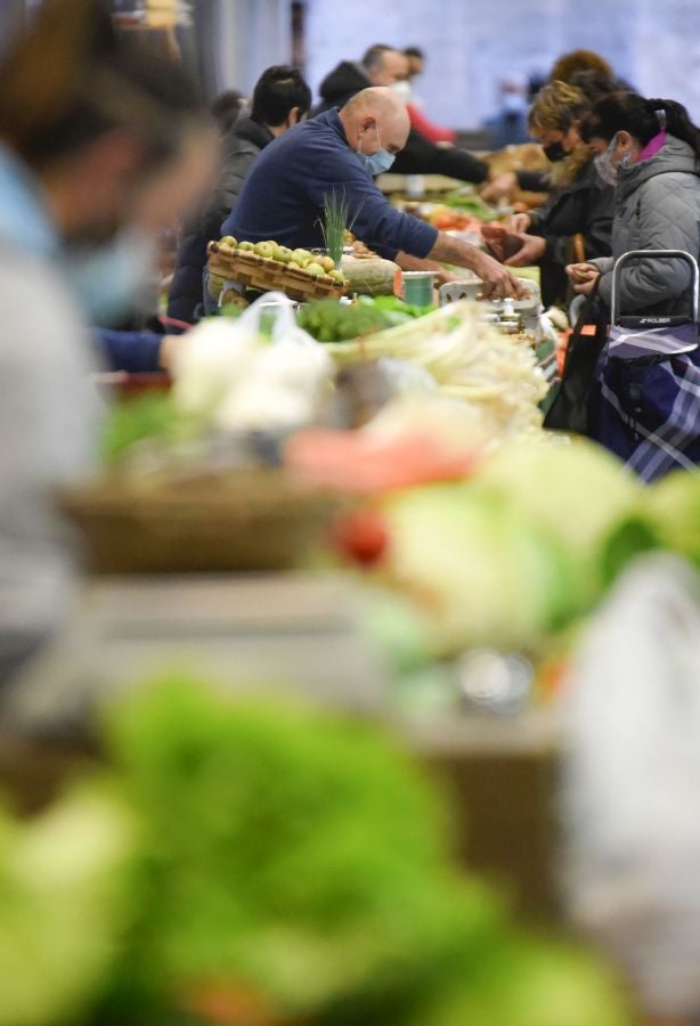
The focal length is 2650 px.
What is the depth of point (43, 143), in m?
3.763
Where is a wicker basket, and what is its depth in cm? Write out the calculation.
Position in the image: (201, 522)
Edge pixels: (78, 527), (331, 520)
Span in pixels = sqrt((331 - 78)**2 + (527 - 520)**2) = 253 px
True span ~ 33.6 cm
Depth = focal length * true span / span in pixels = 2650 * 33.6 / 253 = 351.9 cm
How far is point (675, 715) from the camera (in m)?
3.503
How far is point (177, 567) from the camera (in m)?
3.531
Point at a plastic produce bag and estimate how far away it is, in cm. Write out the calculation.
Position in the image: (251, 369)
Edge pixels: (175, 379), (332, 361)
Span in pixels = sqrt((332 - 175)**2 + (379 - 361)**2) = 158 px
True span ~ 28.1 cm
Depth = focal length * true span / span in pixels = 2650 * 28.1 / 158 = 471.3 cm
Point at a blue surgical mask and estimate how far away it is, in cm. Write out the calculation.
Position in the image: (113, 277)
Edge pixels: (86, 315), (145, 235)
Span in pixels = sqrt((145 - 86)**2 + (315 - 235)**2) = 99 px
True span ~ 15.2 cm
Depth = focal length * true span / span in pixels = 2650 * 15.2 / 99 = 406.9 cm
